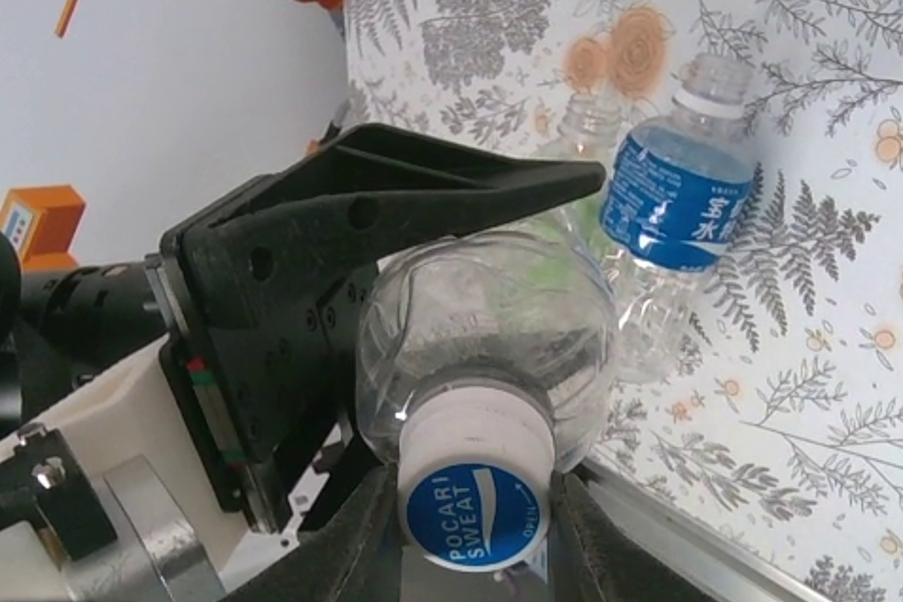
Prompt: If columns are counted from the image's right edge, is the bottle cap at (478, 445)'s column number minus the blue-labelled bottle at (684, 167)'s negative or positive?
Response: positive

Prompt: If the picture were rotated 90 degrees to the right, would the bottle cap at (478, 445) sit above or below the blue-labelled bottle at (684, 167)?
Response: above

